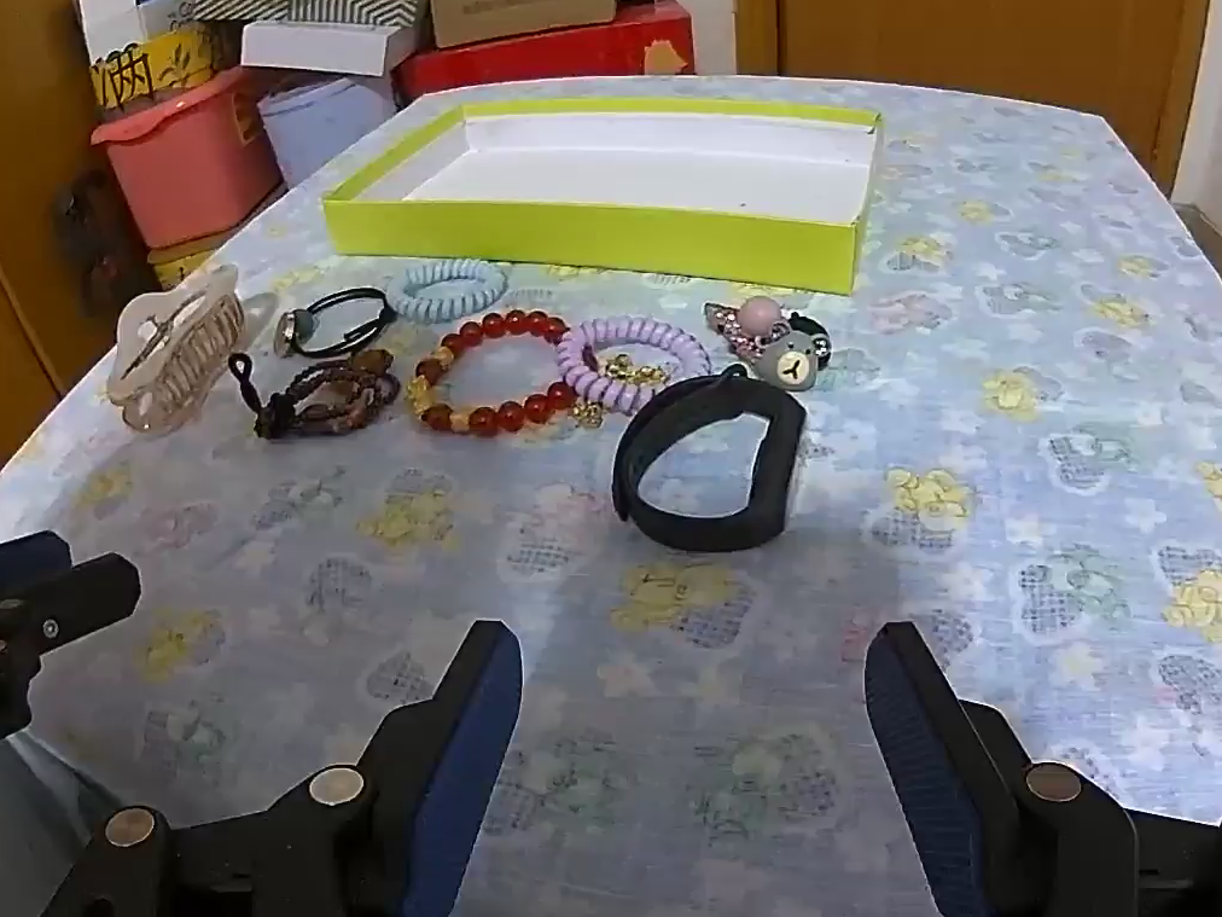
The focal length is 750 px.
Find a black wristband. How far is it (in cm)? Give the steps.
Location: (676, 412)
Edge pixels: (620, 443), (792, 475)
Apparent size = √((792 - 620)² + (475 - 443)²) = 175 px
Actual size ≈ 5.4 cm
Distance = focal length × actual size / apparent size = 750 × 5.4 / 175 = 23.1 cm
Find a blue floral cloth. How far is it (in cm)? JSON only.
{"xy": [1058, 462], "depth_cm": 22.7}
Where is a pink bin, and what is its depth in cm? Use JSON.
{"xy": [193, 162], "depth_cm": 76.8}
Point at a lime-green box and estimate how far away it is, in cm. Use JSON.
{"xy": [723, 189], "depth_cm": 38.2}
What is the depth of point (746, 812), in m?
0.154
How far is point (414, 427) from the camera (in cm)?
25.9
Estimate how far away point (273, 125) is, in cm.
79.9
